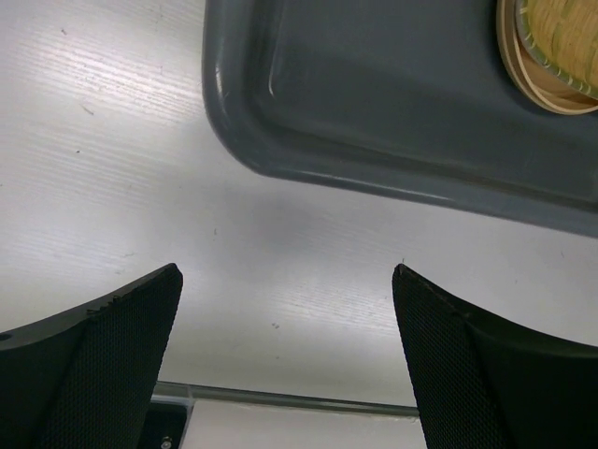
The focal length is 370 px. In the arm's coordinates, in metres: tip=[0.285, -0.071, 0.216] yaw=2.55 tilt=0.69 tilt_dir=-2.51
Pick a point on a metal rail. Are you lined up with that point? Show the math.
Metal rail: at (281, 400)
Going straight down, the gripper lands at: (234, 194)
Offset right in the image ≈ 0.044 m
Offset up in the image ≈ -0.240 m
Image right, in the arm's axes = (cos(yaw), sin(yaw)) = (cos(2.55), sin(2.55)) = (-0.830, 0.558)
Image up, in the arm's axes = (-sin(yaw), cos(yaw)) = (-0.558, -0.830)
Move = offset right · image right + offset up · image up = 0.044 · (-0.830, 0.558) + (-0.240) · (-0.558, -0.830) = (0.097, 0.224) m
Target = tip + move = (0.285, -0.071) + (0.097, 0.224) = (0.382, 0.153) m
Distance to move = √(0.097² + 0.224²) = 0.244 m
Lined up (within 0.02 m)? 0.244 ≥ 0.02, so no
